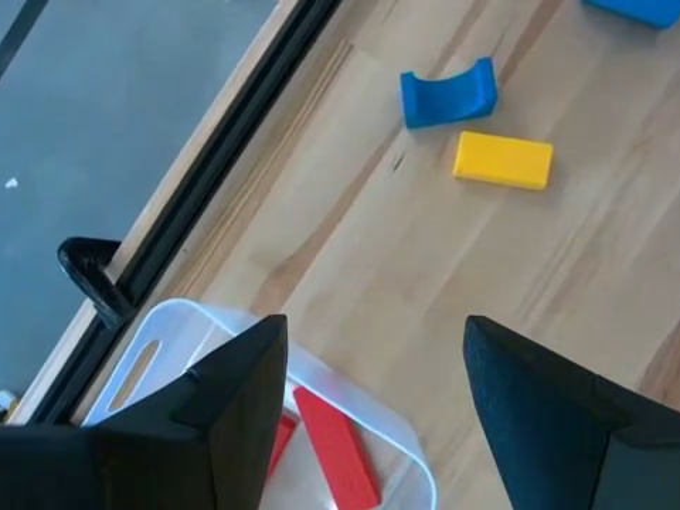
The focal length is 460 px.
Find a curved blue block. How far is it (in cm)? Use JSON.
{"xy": [449, 99], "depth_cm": 32.3}
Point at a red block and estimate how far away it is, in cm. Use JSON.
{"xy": [343, 458], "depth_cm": 31.4}
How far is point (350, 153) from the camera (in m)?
0.34
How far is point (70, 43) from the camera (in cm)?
144.6
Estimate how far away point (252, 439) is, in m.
0.08
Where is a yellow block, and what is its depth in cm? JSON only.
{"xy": [510, 162], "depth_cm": 30.7}
